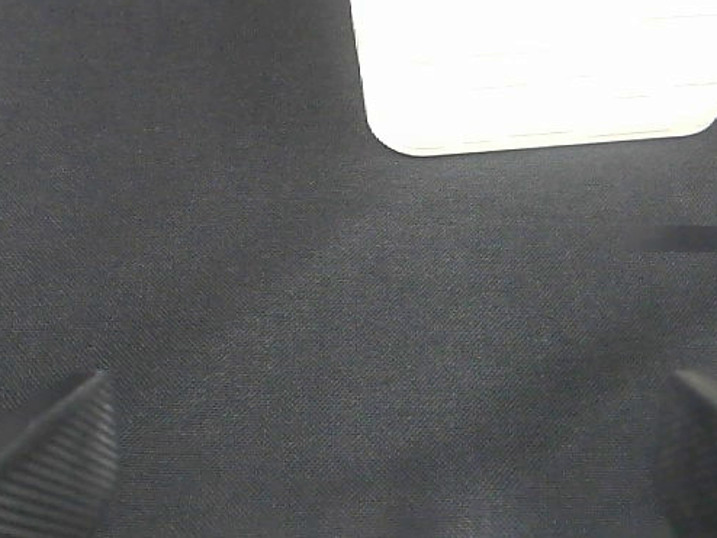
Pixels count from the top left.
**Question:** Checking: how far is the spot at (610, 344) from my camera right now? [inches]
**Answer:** Along the camera's viewing axis, the spot at (610, 344) is 14.0 in out.

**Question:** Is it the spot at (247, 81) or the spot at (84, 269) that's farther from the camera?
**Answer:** Measured from the camera, the farther of the spot at (247, 81) and the spot at (84, 269) is the spot at (247, 81).

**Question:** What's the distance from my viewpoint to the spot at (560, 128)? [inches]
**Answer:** The spot at (560, 128) has a depth from the camera of 15.9 in.

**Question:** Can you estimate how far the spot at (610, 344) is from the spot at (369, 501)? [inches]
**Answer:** The direct distance between the spot at (369, 501) and the spot at (610, 344) works out to 5.5 in.

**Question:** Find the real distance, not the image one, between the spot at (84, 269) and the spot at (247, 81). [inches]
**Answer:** The vector from the spot at (84, 269) to the spot at (247, 81) has a length of 6.1 in.

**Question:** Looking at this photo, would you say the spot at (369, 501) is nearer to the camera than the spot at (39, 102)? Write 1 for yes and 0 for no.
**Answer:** 1

